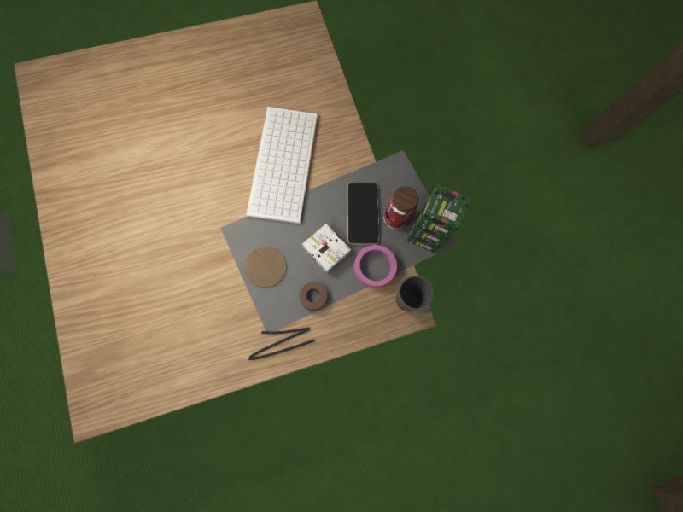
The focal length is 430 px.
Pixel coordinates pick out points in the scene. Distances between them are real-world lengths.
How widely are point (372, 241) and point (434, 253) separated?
0.502 ft

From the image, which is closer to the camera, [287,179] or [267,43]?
[287,179]

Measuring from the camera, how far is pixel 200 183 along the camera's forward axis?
3.490 ft

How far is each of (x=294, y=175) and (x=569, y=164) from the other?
1.692 m

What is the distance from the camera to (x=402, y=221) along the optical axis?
100.1 centimetres

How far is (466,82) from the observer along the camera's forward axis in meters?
2.253

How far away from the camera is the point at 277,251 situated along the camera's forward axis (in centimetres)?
102.6

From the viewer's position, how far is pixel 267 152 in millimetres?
1076

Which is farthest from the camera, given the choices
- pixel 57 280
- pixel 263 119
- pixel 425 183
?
pixel 425 183

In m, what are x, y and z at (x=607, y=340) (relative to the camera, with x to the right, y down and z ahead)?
(1.197, 0.379, 1.944)

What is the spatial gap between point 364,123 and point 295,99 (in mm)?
1070

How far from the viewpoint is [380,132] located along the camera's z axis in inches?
84.50

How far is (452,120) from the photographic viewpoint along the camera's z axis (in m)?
2.189

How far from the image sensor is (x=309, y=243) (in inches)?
39.74

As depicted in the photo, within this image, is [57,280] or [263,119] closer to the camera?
[57,280]

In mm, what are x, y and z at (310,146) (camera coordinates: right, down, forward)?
(-79, -277, 1091)

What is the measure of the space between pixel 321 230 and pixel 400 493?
127.1 cm

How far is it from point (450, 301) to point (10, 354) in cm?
187.2

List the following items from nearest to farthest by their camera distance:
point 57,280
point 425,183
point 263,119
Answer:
1. point 57,280
2. point 263,119
3. point 425,183

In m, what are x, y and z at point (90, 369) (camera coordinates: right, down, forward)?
(-0.544, 0.248, 0.938)

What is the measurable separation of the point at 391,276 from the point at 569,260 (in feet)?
4.606

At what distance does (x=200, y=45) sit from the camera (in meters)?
1.165
